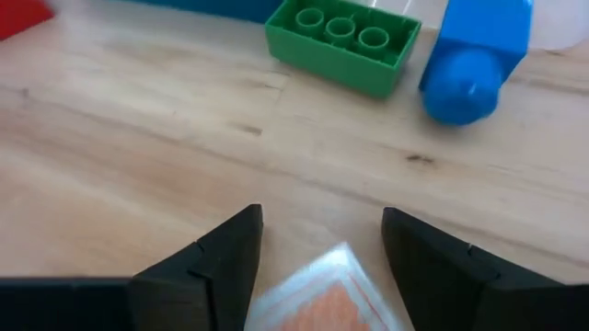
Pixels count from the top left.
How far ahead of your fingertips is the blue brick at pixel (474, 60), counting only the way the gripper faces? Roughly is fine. 19 mm.
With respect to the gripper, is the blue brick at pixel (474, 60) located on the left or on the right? Right.
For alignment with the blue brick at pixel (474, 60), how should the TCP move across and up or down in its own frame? 55 mm to the right and 54 mm up.
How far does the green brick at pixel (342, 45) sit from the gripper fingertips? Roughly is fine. 80 mm.
